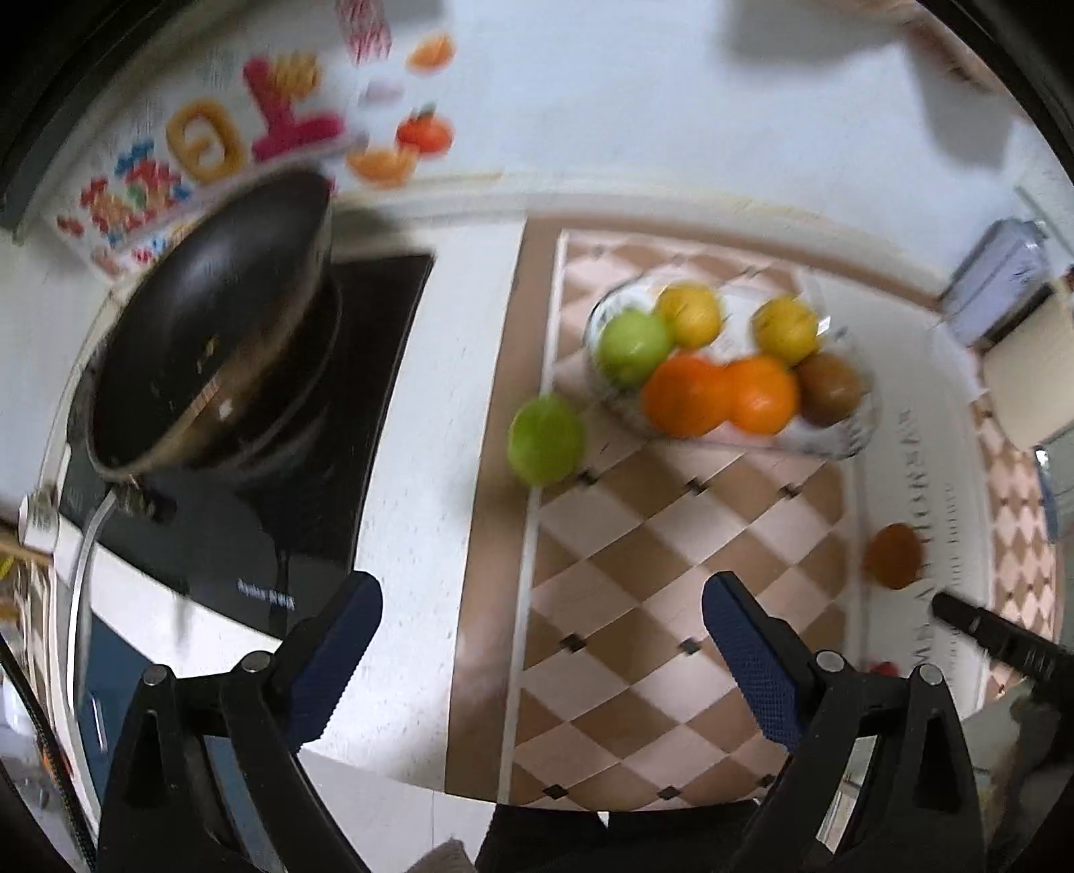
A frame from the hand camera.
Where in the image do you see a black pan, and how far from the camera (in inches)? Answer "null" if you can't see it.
<209, 336>, 12 in
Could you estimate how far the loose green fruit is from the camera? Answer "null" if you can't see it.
Approx. 11 in.
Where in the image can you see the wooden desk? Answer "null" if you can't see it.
null
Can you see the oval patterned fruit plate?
Yes.
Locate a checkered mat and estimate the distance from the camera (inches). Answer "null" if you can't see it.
<672, 605>, 11 in
